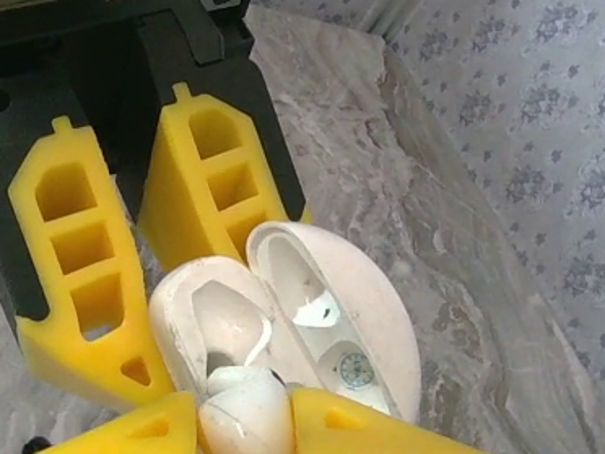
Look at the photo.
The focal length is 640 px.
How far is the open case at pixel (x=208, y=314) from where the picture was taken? Around 119 millimetres.
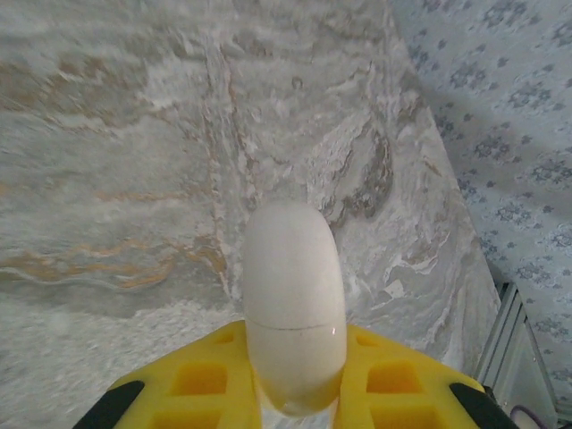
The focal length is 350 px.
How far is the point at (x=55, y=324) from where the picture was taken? Around 179 millimetres.
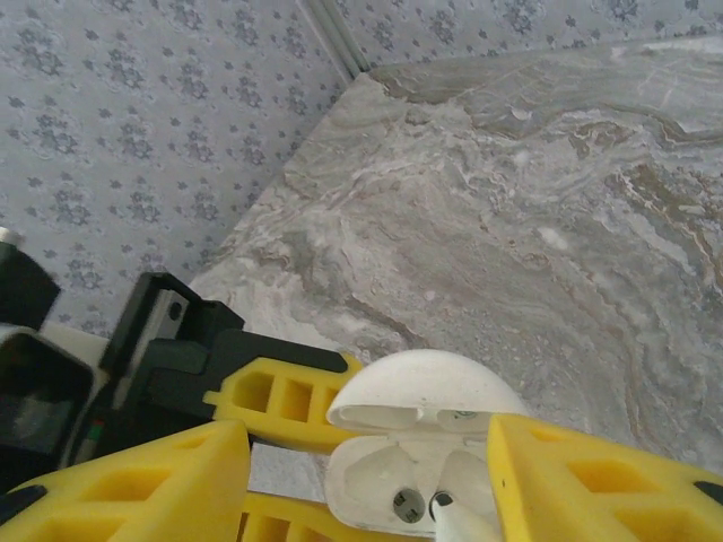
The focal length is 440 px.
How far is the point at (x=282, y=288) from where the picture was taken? Around 508 millimetres.
